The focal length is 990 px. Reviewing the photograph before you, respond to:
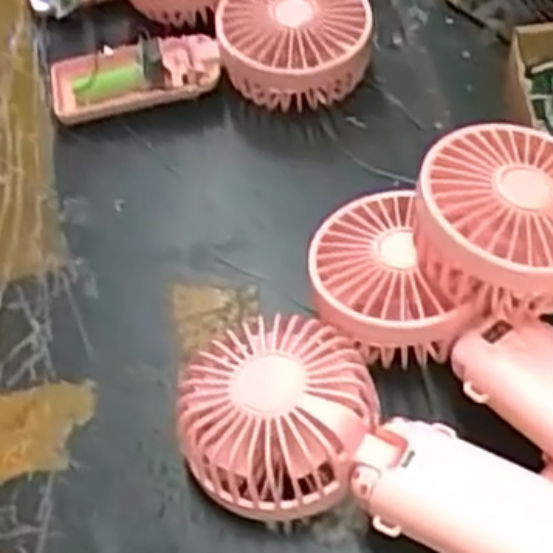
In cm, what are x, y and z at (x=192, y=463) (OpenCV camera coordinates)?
(-3.6, 8.2, 43.6)

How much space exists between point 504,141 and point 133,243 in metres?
0.202

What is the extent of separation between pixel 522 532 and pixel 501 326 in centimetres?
9.6

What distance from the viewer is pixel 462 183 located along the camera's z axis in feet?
1.391

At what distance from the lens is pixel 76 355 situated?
491mm

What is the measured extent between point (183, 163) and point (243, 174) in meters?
0.035

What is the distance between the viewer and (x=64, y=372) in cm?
48.8

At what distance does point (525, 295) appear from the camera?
41.6 centimetres

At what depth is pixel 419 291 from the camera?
1.503 feet

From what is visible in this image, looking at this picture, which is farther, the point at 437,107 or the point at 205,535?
the point at 437,107

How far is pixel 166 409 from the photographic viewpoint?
46.5 cm

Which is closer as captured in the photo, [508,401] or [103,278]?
[508,401]

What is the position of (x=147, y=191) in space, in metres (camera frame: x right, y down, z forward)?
(-0.070, -0.047, 0.550)

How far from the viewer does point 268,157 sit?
0.563 metres

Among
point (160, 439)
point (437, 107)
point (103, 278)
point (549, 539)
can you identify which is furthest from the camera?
point (437, 107)

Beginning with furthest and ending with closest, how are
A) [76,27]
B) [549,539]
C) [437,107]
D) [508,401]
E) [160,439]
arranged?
[76,27]
[437,107]
[160,439]
[508,401]
[549,539]

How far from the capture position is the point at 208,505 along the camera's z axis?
44.7cm

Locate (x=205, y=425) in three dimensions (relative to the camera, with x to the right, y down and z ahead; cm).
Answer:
(-3.0, 6.4, 42.8)

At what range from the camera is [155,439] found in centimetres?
46.1

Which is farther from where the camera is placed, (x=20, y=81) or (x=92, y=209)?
(x=20, y=81)

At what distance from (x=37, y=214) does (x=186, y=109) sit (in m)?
0.107

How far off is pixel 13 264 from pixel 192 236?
0.304 feet

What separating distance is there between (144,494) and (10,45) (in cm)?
30.6
